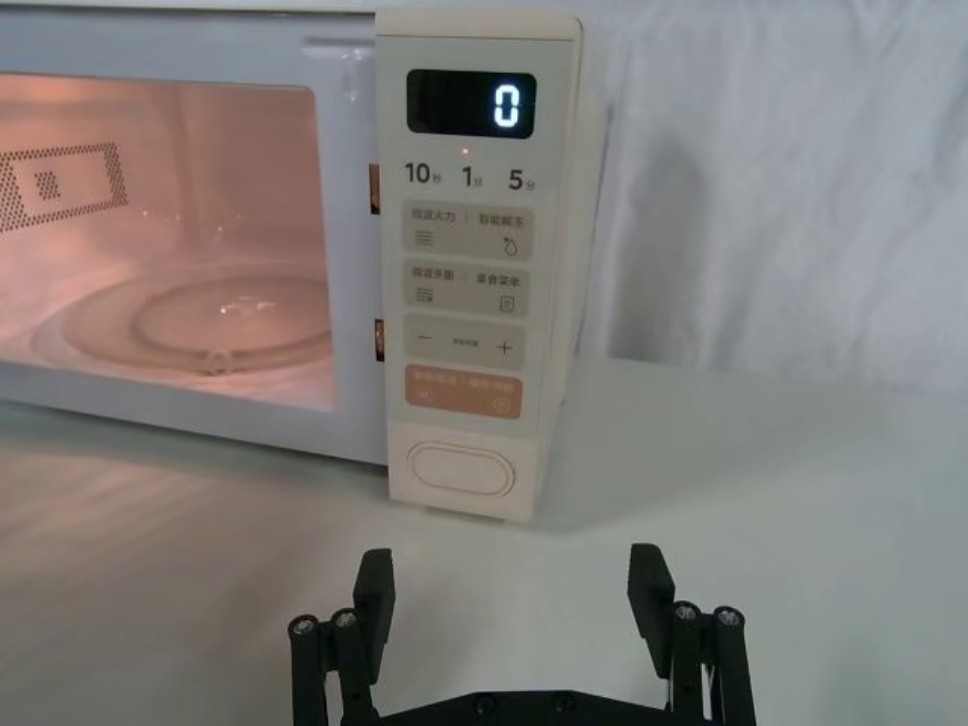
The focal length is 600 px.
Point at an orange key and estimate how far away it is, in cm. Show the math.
Pixel: (462, 397)
Edges: (405, 383), (522, 399)
Span in the image = sqrt((522 - 405)^2 + (399 - 383)^2) = 118 px
Actual span: about 5.9 cm
Depth = focal length * actual span / span in the image = 600 * 5.9 / 118 = 30.0 cm
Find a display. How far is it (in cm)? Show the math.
Pixel: (471, 105)
Edges: (406, 101), (535, 106)
Span in the image = sqrt((535 - 406)^2 + (106 - 101)^2) = 129 px
Actual span: about 5.2 cm
Depth = focal length * actual span / span in the image = 600 * 5.2 / 129 = 24.2 cm
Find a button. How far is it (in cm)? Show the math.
Pixel: (462, 469)
Edges: (410, 460), (513, 477)
Span in the image = sqrt((513 - 410)^2 + (477 - 460)^2) = 104 px
Actual span: about 5.6 cm
Depth = focal length * actual span / span in the image = 600 * 5.6 / 104 = 32.3 cm
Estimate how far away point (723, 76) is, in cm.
51.6
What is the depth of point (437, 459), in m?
0.315
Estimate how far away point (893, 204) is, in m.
0.522
